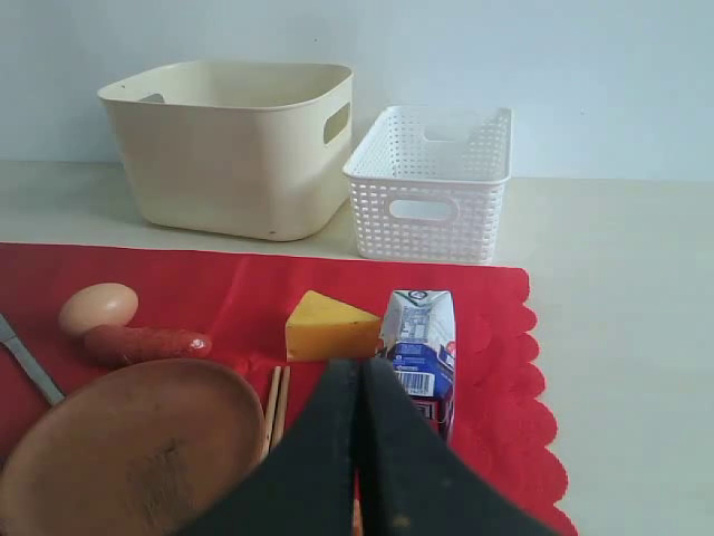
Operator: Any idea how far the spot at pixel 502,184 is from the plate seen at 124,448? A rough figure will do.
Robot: roughly 13 inches
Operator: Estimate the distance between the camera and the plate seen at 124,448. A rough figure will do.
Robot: roughly 13 inches
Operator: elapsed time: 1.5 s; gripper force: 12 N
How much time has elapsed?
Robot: 1.5 seconds have elapsed.
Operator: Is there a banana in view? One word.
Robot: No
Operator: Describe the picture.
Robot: A dark gripper reaches over a red cloth holding a brown plate, toy-like food, a small drink carton and sticks, with a cream bin and a white basket behind.
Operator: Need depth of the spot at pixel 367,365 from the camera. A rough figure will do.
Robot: roughly 4 inches
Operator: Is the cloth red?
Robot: Yes, it's red.
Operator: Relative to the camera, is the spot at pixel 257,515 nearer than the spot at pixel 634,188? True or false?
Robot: true
